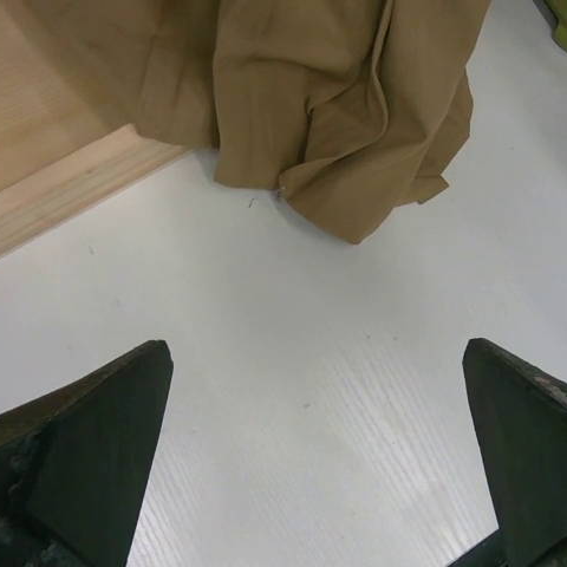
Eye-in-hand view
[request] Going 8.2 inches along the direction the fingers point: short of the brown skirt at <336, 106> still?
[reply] yes
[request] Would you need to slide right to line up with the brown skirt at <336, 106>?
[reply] yes
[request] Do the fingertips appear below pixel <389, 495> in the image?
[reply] no
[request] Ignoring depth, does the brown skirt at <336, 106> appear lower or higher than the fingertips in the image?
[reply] higher
